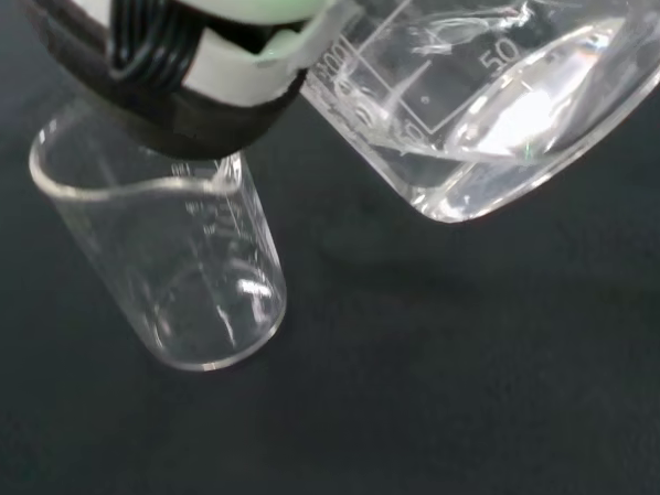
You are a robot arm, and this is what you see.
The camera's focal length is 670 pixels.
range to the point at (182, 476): 240mm.
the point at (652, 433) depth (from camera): 224mm.
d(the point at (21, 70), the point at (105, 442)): 314mm.
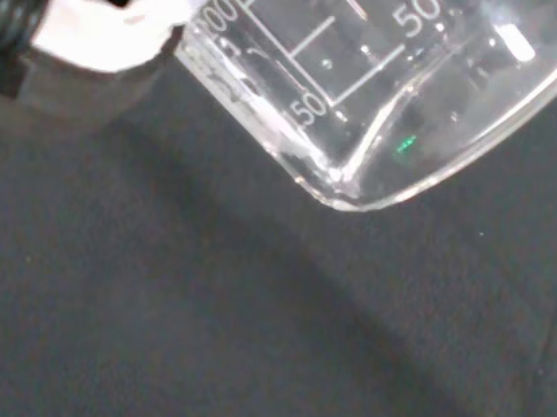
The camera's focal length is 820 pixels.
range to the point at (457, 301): 330mm.
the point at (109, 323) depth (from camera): 244mm.
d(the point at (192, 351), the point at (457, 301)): 123mm.
